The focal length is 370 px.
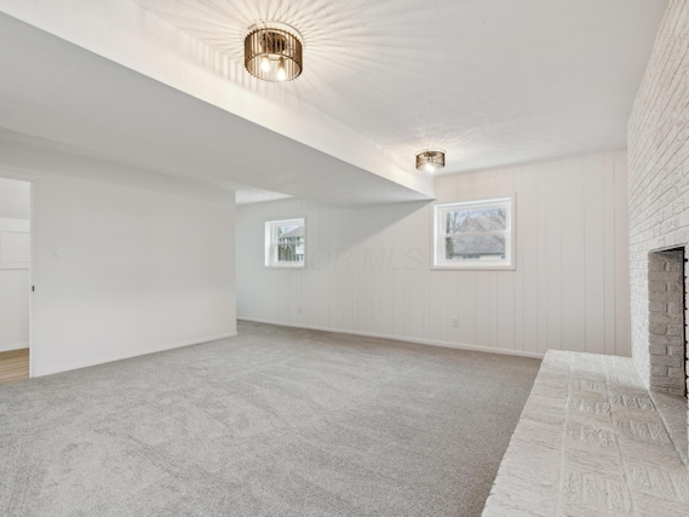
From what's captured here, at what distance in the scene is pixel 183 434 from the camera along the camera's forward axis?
2.52 meters

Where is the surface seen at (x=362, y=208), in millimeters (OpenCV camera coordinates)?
(304, -827, 6161)

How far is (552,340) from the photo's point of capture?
453 cm

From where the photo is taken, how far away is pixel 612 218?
4172 mm

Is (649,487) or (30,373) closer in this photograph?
(649,487)

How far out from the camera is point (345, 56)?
2.24m

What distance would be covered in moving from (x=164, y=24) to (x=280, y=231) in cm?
555

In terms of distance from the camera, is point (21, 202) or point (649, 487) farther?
point (21, 202)

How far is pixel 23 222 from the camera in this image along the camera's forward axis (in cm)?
508

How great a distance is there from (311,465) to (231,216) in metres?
4.60

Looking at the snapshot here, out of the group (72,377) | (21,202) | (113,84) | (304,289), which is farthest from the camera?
(304,289)

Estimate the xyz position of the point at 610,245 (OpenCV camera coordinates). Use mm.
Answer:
(3016, -150, 4188)

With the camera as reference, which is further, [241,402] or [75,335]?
[75,335]

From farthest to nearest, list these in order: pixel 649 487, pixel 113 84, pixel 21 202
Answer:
pixel 21 202
pixel 113 84
pixel 649 487

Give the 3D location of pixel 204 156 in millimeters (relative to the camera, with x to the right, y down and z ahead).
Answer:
(-1278, -926, 3363)

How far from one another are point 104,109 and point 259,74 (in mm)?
1077

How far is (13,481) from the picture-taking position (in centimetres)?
197

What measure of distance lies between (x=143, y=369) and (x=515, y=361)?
4.28 meters

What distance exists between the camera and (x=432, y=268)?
5.40 m

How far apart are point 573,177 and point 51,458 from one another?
5413mm

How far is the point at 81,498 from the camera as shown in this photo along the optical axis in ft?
6.01

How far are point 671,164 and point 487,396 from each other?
2.26 m

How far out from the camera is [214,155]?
3.32 m
